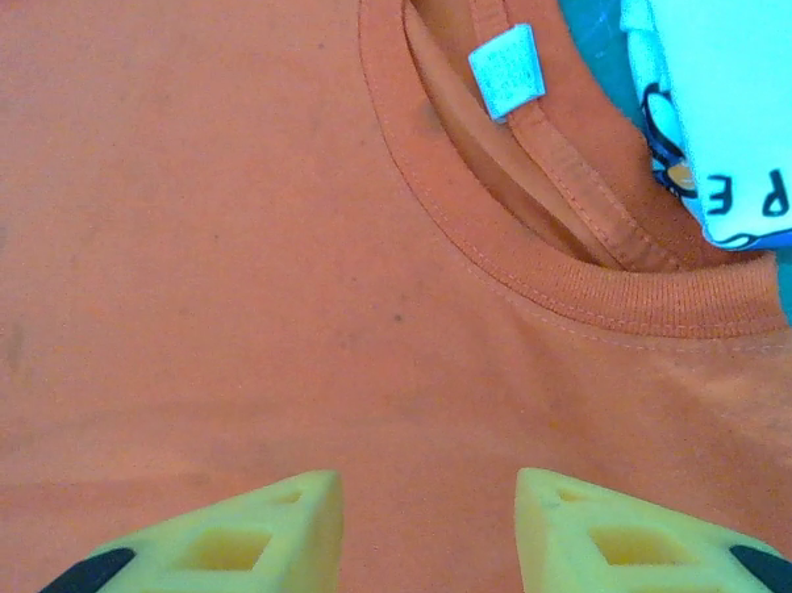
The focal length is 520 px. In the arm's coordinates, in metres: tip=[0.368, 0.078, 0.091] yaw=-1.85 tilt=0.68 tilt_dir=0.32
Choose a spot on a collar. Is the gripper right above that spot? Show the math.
Collar: pixel (579, 297)
Spot straight below the gripper: (526, 432)
Gap right in the image ≈ 0.017 m
Gap up in the image ≈ 0.041 m
Image right, in the arm's axes = (cos(yaw), sin(yaw)) = (cos(-1.85), sin(-1.85)) = (-0.276, -0.961)
Image up, in the arm's axes = (-sin(yaw), cos(yaw)) = (0.961, -0.276)
Move = gap right · image right + gap up · image up = 0.017 · (-0.276, -0.961) + 0.041 · (0.961, -0.276) = (0.035, -0.028) m
Goal = tip + move = (0.368, 0.078) + (0.035, -0.028) = (0.403, 0.050) m
Distance to move = √(0.035² + (-0.028)²) = 0.045 m
Lined up (within 0.02 m)? 0.045 ≥ 0.02, so no
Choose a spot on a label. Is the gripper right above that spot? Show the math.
Label: pixel (507, 71)
Spot straight below the gripper: (526, 432)
Gap right in the image ≈ -0.001 m
Gap up in the image ≈ 0.114 m
Image right, in the arm's axes = (cos(yaw), sin(yaw)) = (cos(-1.85), sin(-1.85)) = (-0.276, -0.961)
Image up, in the arm's axes = (-sin(yaw), cos(yaw)) = (0.961, -0.276)
Move = gap right · image right + gap up · image up = -0.001 · (-0.276, -0.961) + 0.114 · (0.961, -0.276) = (0.110, -0.031) m
Goal = tip + move = (0.368, 0.078) + (0.110, -0.031) = (0.478, 0.047) m
Distance to move = √(0.110² + (-0.031)²) = 0.114 m
Lined up (within 0.02 m)? 0.114 ≥ 0.02, so no
